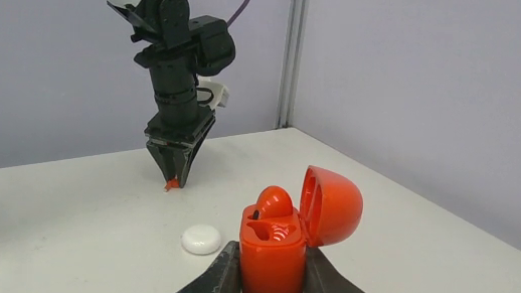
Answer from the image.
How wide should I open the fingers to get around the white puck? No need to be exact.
48 mm
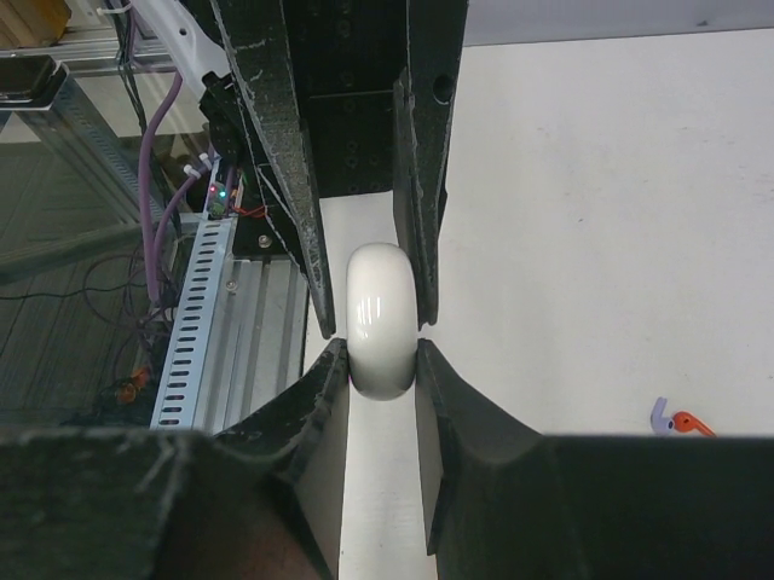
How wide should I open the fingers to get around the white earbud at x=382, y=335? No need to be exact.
19 mm
